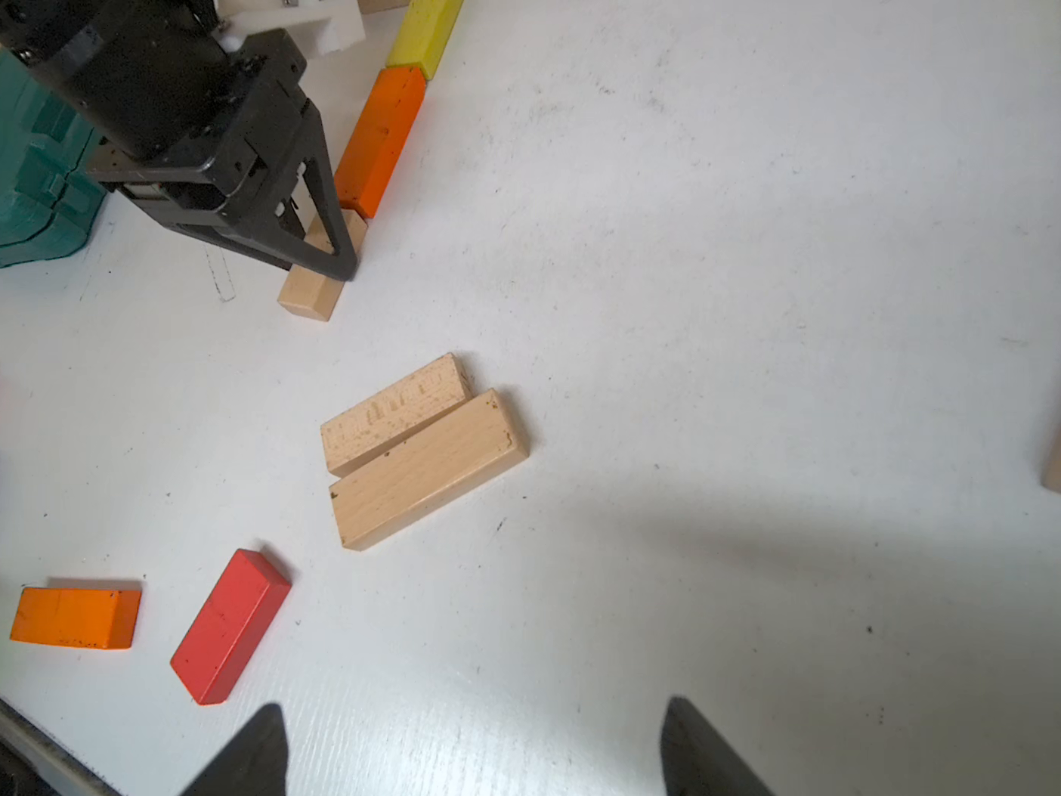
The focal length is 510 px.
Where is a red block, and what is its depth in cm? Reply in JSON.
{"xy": [224, 634], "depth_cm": 23.9}
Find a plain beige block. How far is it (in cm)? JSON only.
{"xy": [360, 432], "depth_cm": 24.2}
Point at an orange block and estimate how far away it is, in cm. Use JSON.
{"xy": [391, 108], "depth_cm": 30.5}
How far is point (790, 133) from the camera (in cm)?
21.5
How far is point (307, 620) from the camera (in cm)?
24.0
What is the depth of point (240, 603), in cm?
24.0
